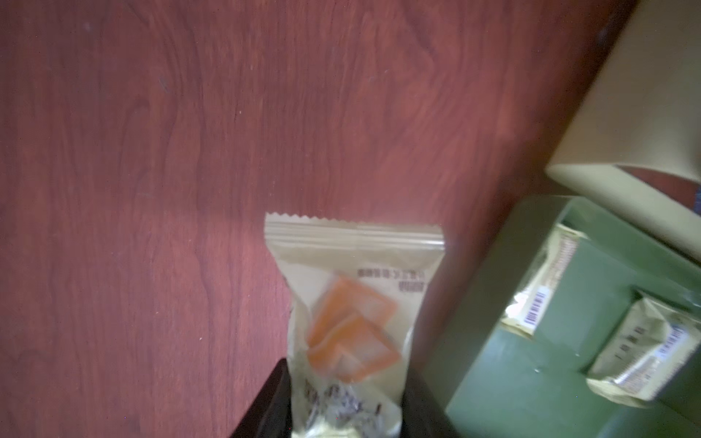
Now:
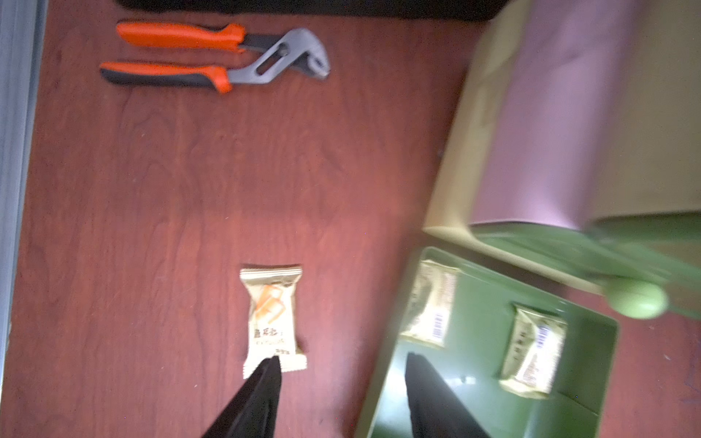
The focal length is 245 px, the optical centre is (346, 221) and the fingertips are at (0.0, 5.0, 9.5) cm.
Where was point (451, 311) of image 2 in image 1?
[555, 291]
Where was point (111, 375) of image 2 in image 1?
[92, 314]
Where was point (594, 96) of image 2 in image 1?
out of view
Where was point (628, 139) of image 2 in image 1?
out of view
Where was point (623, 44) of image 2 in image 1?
out of view
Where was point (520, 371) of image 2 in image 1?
[623, 375]
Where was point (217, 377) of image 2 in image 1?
[228, 332]
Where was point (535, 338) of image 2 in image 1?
[662, 340]
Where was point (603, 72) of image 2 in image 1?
out of view
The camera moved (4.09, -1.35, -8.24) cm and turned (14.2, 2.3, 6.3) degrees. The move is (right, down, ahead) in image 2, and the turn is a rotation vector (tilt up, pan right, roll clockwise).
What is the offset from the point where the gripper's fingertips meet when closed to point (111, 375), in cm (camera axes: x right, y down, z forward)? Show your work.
Match in image 1: (92, 314)
Lens distortion: small
With the camera's turn undone = (92, 314) rotated by (-14.2, -2.3, -6.3) degrees = (44, 436)
Disparity in x = 44 − 111 = -67 px
Pixels from centre = 44 − 346 = -302 px
Depth = (focal length × move right − pixels from centre × move ahead) / disparity = (245 × 4.09 − (-302) × (-8.24)) / (-67) = (1002.05 − 2488.48) / (-67) = -1486.43 / (-67) = 22.2 cm
Right of the camera ≈ -21.4 cm
Down from the camera ≈ 13.1 cm
Offset = (right, down, depth) − fingertips = (-21.4, 13.1, 22.2) − (0.0, 5.0, 9.5) = (-21.4, 8.1, 12.7) cm
Would the fingertips close on that exact spot? no
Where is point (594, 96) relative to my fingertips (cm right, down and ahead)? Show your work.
Match in image 1: out of view, so can't triangulate
Estimated depth ≈ 11.3 cm
Right of the camera ≈ 11.5 cm
Down from the camera ≈ -5.5 cm
Offset = (right, down, depth) − fingertips = (11.5, -5.5, 11.3) − (0.0, 5.0, 9.5) = (11.5, -10.5, 1.8) cm
Would the fingertips close on that exact spot? no
